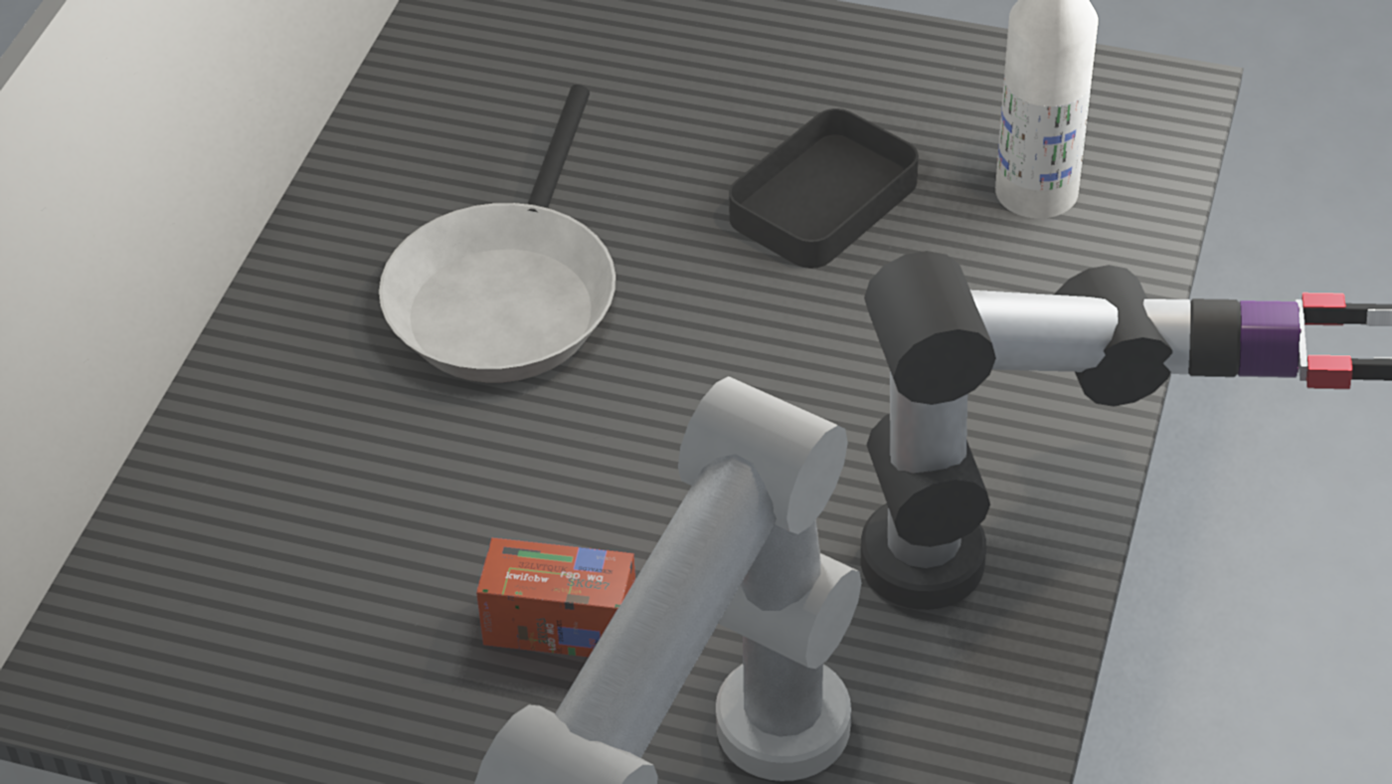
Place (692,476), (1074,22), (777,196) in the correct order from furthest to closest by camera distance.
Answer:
(777,196), (1074,22), (692,476)

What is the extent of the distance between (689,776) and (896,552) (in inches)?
11.45

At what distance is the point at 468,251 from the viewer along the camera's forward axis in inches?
107.69

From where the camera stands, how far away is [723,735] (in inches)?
89.77

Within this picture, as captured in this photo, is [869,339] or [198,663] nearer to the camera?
[198,663]

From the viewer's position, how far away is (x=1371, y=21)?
410.5 centimetres

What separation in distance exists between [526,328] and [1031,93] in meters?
0.566

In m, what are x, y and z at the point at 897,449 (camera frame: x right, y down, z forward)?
(0.177, 0.050, 2.297)

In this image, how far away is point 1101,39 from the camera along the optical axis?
13.421ft

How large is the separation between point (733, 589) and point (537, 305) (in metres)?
0.799

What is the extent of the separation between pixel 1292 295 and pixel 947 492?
154.4 centimetres

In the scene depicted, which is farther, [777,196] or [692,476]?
[777,196]

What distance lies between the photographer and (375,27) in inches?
117.43

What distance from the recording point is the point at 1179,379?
3587mm

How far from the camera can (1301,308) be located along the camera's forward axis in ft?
7.884

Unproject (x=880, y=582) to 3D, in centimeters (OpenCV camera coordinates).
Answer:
(17.0, 17.5, 239.9)

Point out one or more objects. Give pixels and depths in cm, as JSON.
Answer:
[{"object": "box", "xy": [550, 595], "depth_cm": 232.8}]

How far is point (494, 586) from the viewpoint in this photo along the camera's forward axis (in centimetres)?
233.6
